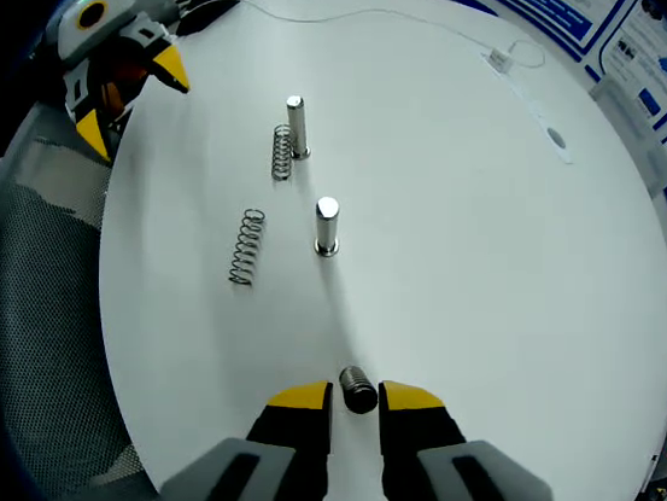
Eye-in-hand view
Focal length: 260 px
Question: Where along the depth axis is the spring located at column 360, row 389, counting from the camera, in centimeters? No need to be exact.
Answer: approximately 11cm

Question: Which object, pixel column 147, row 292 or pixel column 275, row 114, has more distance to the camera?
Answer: pixel column 275, row 114

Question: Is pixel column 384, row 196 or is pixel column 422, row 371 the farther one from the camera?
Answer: pixel column 384, row 196

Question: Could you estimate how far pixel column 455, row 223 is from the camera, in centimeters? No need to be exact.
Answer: approximately 19cm

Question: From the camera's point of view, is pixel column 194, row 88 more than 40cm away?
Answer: no

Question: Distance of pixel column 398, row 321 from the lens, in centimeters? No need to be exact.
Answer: approximately 16cm

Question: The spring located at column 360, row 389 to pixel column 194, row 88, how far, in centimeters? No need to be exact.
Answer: approximately 36cm

